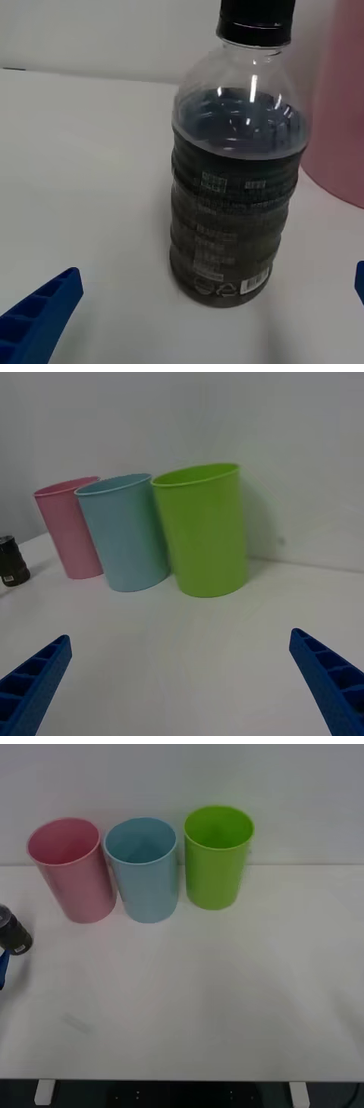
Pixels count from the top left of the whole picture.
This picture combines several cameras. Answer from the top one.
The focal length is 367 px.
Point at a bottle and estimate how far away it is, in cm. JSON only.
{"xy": [237, 142], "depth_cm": 15.7}
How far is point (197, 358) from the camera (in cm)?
20.0
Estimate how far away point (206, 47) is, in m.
0.466
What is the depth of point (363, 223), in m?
0.316
